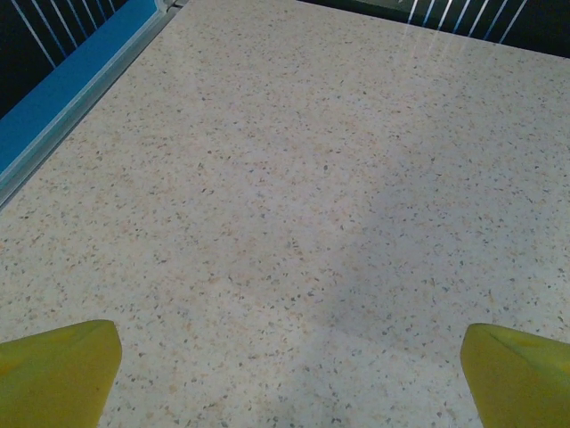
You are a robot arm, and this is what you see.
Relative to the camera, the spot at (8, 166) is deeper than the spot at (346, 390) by 8 centimetres.
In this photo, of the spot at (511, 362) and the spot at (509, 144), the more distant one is the spot at (509, 144).
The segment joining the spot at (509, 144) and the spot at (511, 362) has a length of 30 centimetres.
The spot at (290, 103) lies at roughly 33 centimetres from the camera.
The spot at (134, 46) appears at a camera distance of 39 centimetres.
